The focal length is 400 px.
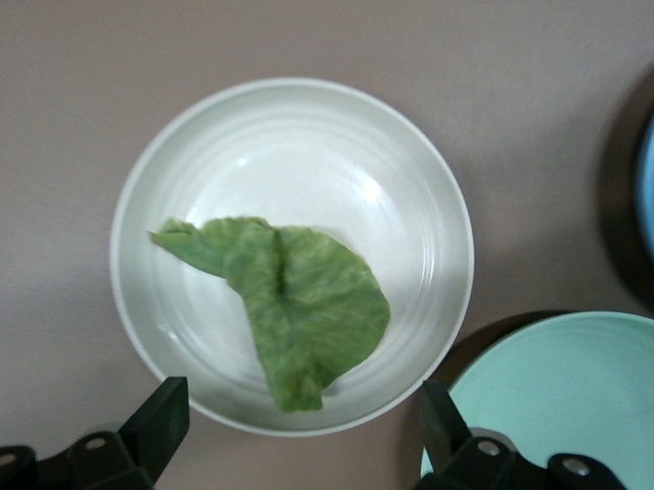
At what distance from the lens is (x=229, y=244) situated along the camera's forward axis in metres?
0.228

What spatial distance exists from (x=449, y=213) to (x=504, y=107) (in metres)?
0.077

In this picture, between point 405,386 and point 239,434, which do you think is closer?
point 405,386

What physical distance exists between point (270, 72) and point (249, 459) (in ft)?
0.803

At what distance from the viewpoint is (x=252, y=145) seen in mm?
229

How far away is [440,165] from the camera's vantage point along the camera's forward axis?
0.214 metres

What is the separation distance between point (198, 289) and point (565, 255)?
0.228 metres

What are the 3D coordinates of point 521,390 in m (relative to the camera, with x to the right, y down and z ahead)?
(0.121, 0.089, 0.249)

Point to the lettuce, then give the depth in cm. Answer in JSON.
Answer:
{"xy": [296, 306], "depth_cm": 22.8}

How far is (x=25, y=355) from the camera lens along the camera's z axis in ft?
0.811

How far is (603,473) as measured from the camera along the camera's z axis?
0.307 ft

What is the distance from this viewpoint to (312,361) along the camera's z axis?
0.760 ft

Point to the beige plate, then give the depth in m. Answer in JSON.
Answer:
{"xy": [307, 153], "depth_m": 0.232}

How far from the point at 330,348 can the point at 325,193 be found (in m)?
0.092

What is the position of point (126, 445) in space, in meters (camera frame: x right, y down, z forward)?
(-0.059, 0.057, 0.113)

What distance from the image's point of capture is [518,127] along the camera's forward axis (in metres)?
0.238

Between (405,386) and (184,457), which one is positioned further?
(184,457)

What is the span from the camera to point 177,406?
142 millimetres
